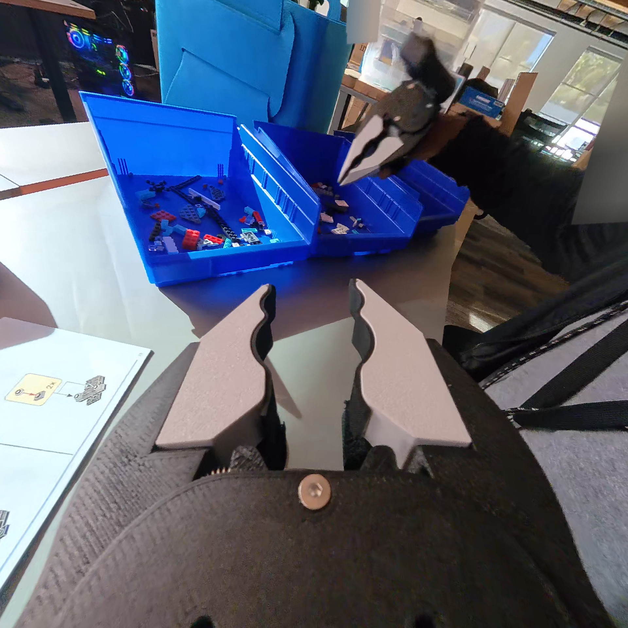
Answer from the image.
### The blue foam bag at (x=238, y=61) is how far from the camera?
Maybe 47.4 centimeters.

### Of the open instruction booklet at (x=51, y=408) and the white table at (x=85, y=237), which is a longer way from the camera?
The white table is further away.

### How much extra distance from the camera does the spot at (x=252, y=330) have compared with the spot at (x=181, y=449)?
The spot at (x=252, y=330) is 3.7 centimeters farther back.

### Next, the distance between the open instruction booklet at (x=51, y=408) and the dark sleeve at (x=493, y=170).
Roughly 62.0 centimeters in a straight line.

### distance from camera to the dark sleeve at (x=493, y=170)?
42.5 centimeters, roughly.

